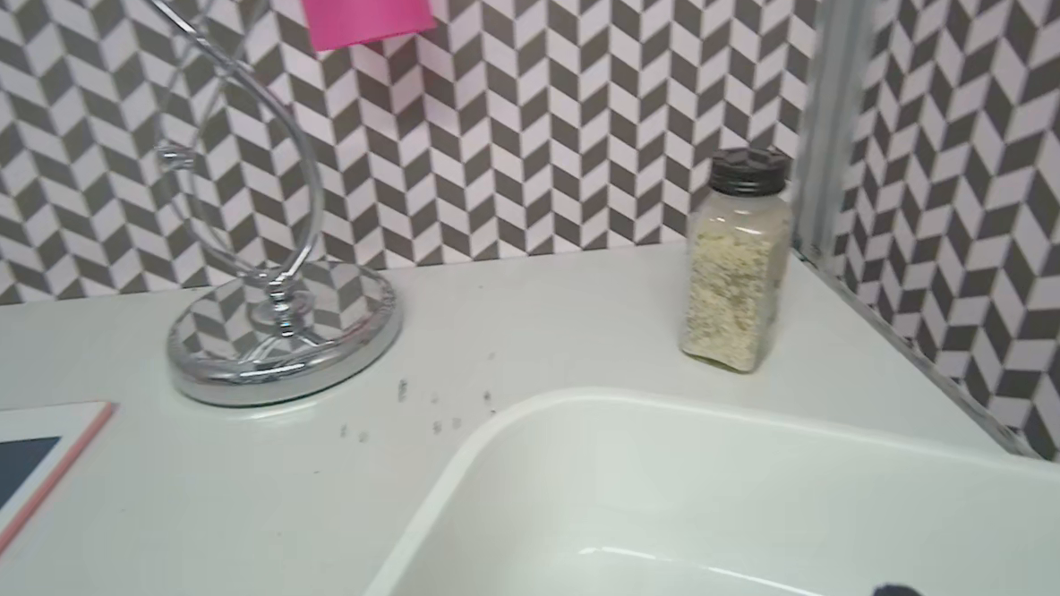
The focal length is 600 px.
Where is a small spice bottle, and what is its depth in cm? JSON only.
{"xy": [743, 223], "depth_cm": 32.9}
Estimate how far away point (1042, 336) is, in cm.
35.0
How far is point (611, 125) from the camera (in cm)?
51.2
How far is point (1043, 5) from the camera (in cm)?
33.0
